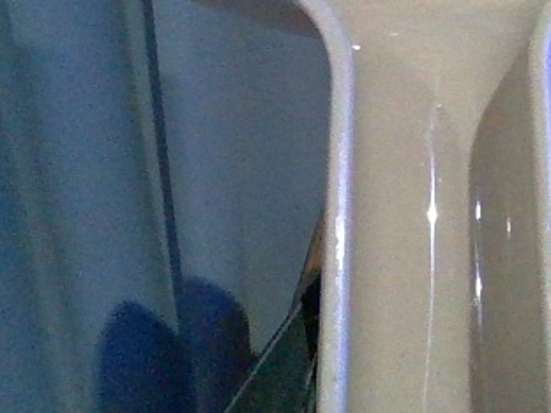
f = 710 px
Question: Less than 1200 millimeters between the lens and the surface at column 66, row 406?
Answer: yes

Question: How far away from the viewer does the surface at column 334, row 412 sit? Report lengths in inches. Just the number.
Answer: 3.0

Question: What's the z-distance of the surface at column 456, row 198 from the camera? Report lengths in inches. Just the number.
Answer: 3.8

